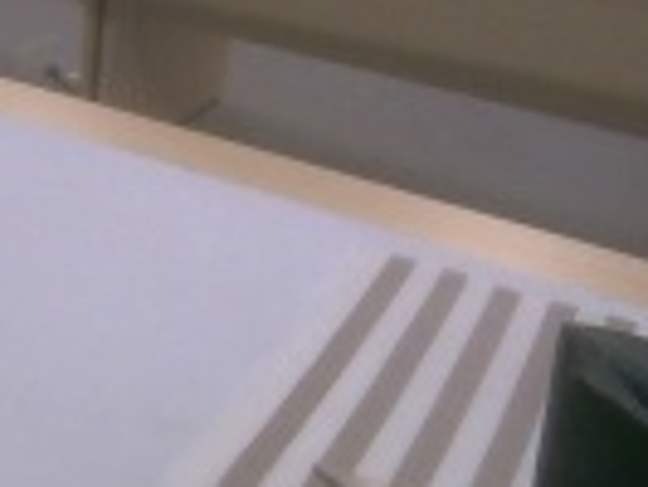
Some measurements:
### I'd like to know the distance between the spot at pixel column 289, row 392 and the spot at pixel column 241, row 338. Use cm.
3.7 cm

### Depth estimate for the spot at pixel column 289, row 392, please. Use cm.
38.4 cm

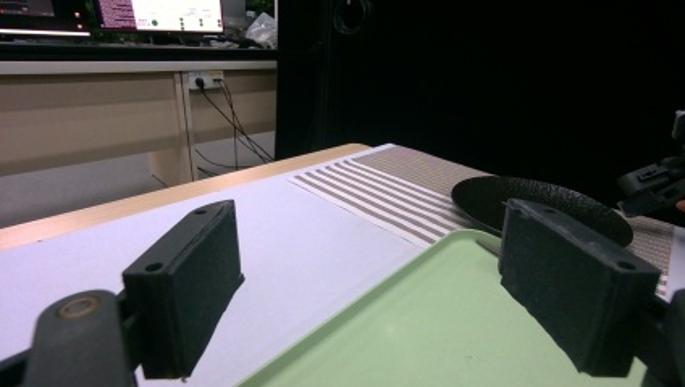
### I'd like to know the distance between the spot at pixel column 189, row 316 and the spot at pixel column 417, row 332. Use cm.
23.6 cm

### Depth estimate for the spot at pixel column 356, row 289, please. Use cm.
32.2 cm

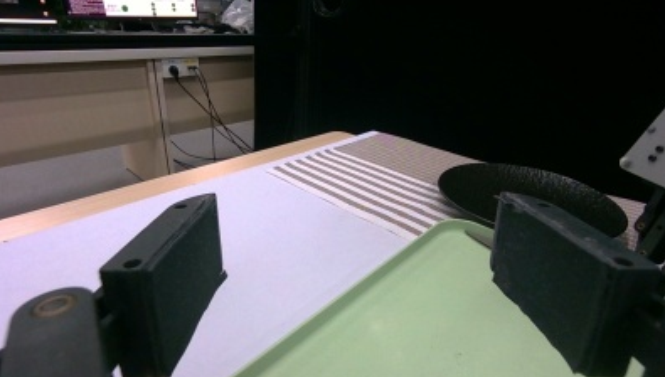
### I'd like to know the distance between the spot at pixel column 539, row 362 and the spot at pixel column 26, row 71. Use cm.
160.4 cm

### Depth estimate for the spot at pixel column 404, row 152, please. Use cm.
65.2 cm

